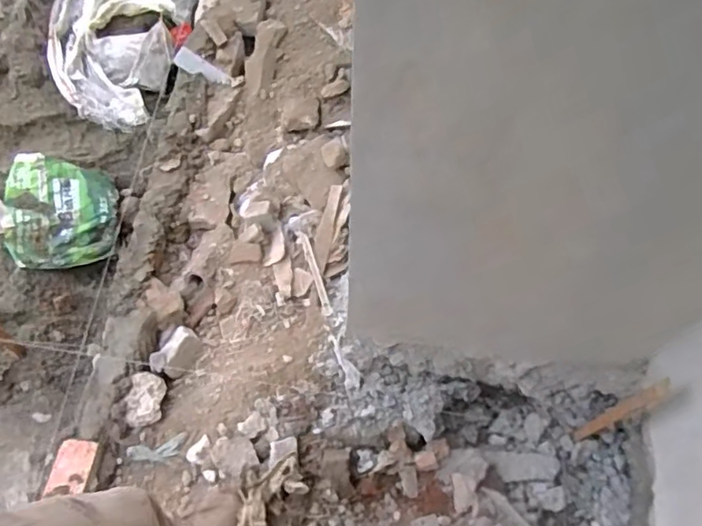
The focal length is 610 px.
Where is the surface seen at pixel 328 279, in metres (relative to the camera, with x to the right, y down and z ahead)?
(-0.056, 0.039, 1.445)

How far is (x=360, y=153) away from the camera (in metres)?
0.717

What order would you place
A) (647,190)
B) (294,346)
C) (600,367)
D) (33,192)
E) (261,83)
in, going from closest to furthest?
(647,190) → (600,367) → (294,346) → (33,192) → (261,83)

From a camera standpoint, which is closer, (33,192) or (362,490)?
(362,490)

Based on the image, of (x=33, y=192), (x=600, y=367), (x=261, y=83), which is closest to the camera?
(x=600, y=367)

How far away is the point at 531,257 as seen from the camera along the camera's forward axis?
35.32 inches

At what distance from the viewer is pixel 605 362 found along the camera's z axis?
123.3 centimetres

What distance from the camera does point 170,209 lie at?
1.582 metres

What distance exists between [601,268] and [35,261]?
4.443 ft

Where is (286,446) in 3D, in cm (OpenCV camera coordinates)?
(-13.6, 38.3, 126.3)

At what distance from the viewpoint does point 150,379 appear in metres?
1.356

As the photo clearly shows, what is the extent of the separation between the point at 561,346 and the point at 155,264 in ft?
3.121

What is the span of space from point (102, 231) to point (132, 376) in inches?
19.76

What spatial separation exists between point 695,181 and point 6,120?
5.788ft

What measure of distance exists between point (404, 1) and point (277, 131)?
47.55 inches

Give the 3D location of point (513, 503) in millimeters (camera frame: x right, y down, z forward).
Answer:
(331, 495, 1276)

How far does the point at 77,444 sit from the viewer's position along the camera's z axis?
1.261m

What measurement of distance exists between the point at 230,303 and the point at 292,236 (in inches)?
8.80

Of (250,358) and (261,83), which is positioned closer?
(250,358)

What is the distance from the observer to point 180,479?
1271mm

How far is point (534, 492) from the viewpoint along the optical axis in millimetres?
1286

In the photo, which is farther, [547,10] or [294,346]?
[294,346]

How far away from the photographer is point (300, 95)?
175.3 cm
